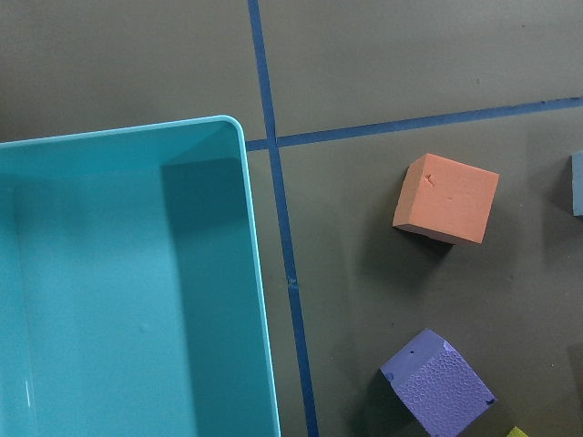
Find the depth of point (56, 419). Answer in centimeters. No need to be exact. About 39 cm.
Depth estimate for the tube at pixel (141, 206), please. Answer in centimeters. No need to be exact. The camera can't see the tube from here.
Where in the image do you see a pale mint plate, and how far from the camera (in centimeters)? This image doesn't seem to have a pale mint plate in it.
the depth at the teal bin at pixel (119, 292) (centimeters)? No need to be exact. Maybe 40 cm.
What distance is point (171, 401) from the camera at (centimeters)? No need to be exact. Its depth is about 39 cm.
